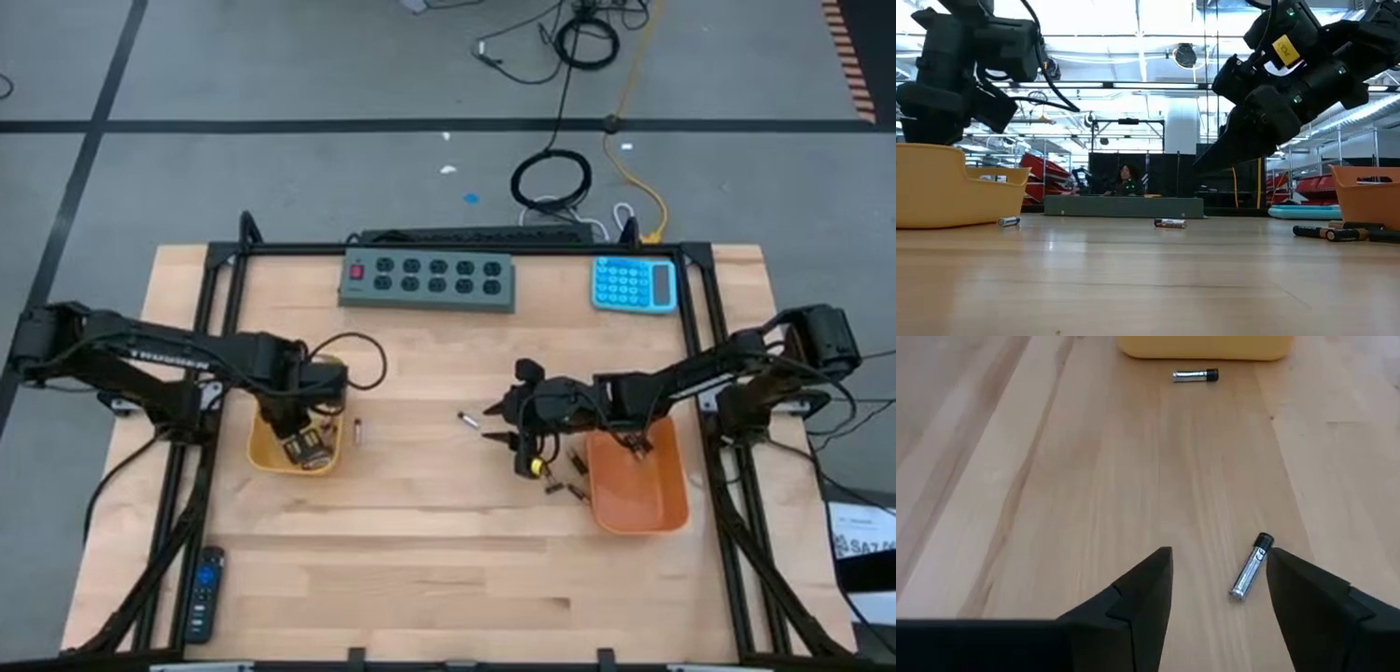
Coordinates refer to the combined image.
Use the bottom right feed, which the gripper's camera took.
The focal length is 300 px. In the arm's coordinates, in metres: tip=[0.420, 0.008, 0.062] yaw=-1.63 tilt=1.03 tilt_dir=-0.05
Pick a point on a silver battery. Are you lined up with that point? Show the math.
Silver battery: at (1251, 567)
Where the gripper would land if it went straight down: (1216, 617)
Gap right in the picture: about 0.020 m
Gap up in the picture: about 0.026 m
Picture right, in the arm's axes = (cos(yaw), sin(yaw)) = (cos(-1.63), sin(-1.63)) = (-0.059, -0.998)
Picture up, in the arm's axes = (-sin(yaw), cos(yaw)) = (0.998, -0.059)
Move = gap right * picture right + gap up * picture up = 0.020 * (-0.059, -0.998) + 0.026 * (0.998, -0.059) = (0.025, -0.021) m
Target = tip + move = (0.420, 0.008) + (0.025, -0.021) = (0.445, -0.013) m
Distance to move = sqrt(0.025^2 + (-0.021)^2) = 0.033 m
Lined up (within 0.02 m)? 0.033 >= 0.02, so no
